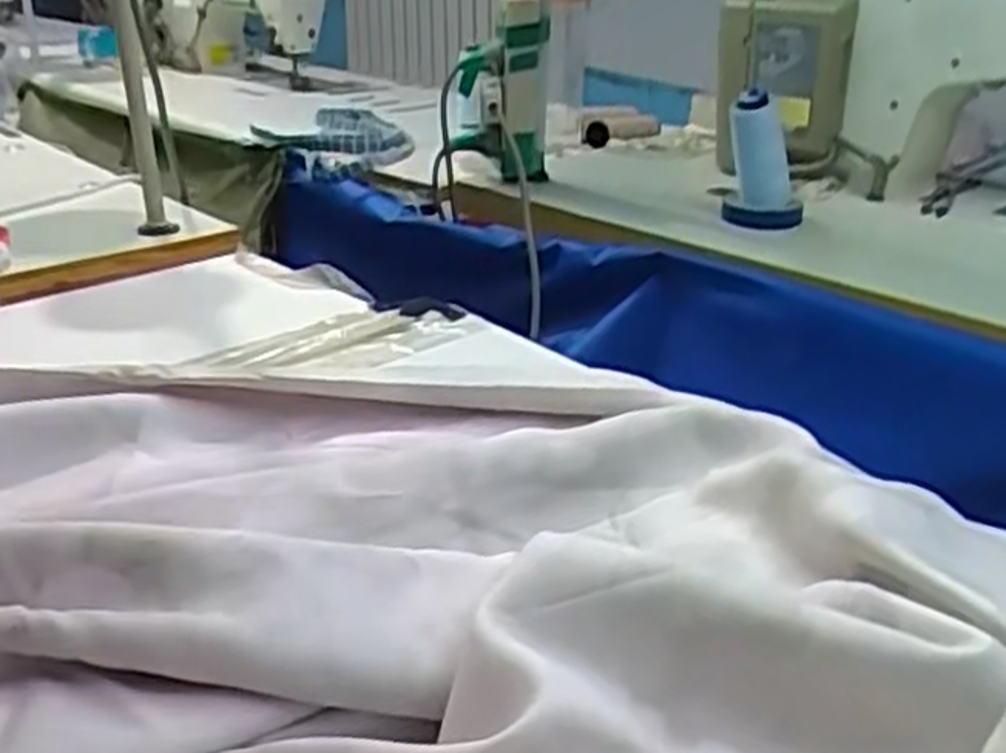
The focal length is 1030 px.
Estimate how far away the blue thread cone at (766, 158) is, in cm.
92.6
